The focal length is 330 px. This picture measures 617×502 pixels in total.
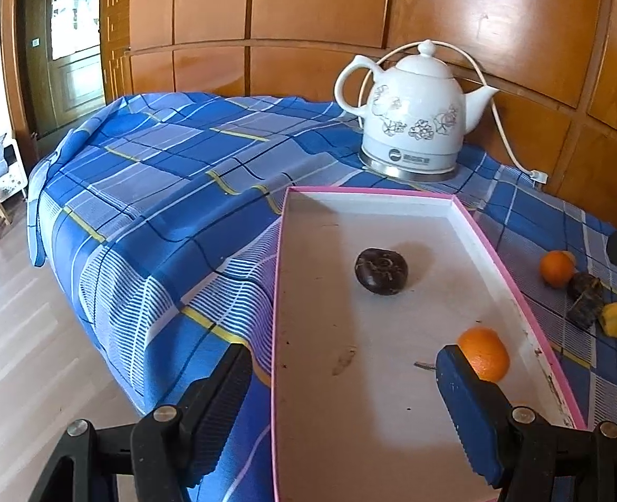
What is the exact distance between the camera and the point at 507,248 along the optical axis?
30.8cm

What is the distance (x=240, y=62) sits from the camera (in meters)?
0.748

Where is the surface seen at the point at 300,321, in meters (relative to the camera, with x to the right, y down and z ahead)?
(-0.006, 0.051, 0.231)

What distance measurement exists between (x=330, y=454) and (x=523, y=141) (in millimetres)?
570

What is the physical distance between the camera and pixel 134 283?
25.7 cm

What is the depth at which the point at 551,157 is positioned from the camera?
0.437 meters

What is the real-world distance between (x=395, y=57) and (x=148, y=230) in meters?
0.525

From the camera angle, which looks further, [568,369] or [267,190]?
[267,190]

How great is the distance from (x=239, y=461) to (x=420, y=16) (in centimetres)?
66.5

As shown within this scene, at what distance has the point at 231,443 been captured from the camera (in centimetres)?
15.4

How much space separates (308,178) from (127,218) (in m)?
0.229

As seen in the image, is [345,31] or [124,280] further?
[345,31]

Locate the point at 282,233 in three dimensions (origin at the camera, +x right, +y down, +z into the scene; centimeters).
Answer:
(-2.2, -1.5, 27.4)

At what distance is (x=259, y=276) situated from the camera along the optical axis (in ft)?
0.818

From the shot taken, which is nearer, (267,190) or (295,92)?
(267,190)

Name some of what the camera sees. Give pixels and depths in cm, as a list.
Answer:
- orange (487, 353): 16.6 cm
- pink-rimmed white tray (288, 295): 24.9 cm
- dark round fruit (381, 271): 23.9 cm

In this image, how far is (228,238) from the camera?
11.62 inches

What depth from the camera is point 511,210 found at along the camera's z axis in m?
0.372
